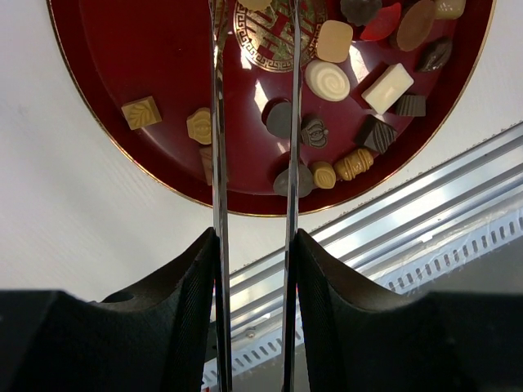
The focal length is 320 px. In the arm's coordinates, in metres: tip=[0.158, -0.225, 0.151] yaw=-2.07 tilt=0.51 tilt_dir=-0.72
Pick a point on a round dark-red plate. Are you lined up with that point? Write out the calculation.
Round dark-red plate: at (129, 51)
Where the gripper would land: (237, 160)
Offset right in the picture: about -0.076 m
Offset up in the picture: about 0.086 m
Picture right, in the arm's axes = (cos(yaw), sin(yaw)) = (cos(-2.07), sin(-2.07)) = (-0.479, -0.878)
Picture up, in the arm's axes = (-sin(yaw), cos(yaw)) = (0.878, -0.479)
Move = offset right * picture right + offset up * picture up = -0.076 * (-0.479, -0.878) + 0.086 * (0.878, -0.479) = (0.112, 0.026) m
New position = tip + move = (0.158, -0.225) + (0.112, 0.026) = (0.270, -0.199) m
Distance to move = sqrt(0.112^2 + 0.026^2) = 0.115 m
Lined up (within 0.02 m)? 0.115 >= 0.02, so no
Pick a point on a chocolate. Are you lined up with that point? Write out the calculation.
Chocolate: at (436, 53)
Where the gripper would land: (237, 160)
Offset right in the picture: about 0.158 m
Offset up in the picture: about 0.085 m
Picture right, in the arm's axes = (cos(yaw), sin(yaw)) = (cos(-2.07), sin(-2.07)) = (-0.479, -0.878)
Picture up, in the arm's axes = (-sin(yaw), cos(yaw)) = (0.878, -0.479)
Move = offset right * picture right + offset up * picture up = 0.158 * (-0.479, -0.878) + 0.085 * (0.878, -0.479) = (-0.001, -0.179) m
New position = tip + move = (0.158, -0.225) + (-0.001, -0.179) = (0.157, -0.404) m
Distance to move = sqrt((-0.001)^2 + (-0.179)^2) = 0.179 m
Lined up (within 0.02 m)? 0.179 >= 0.02, so no
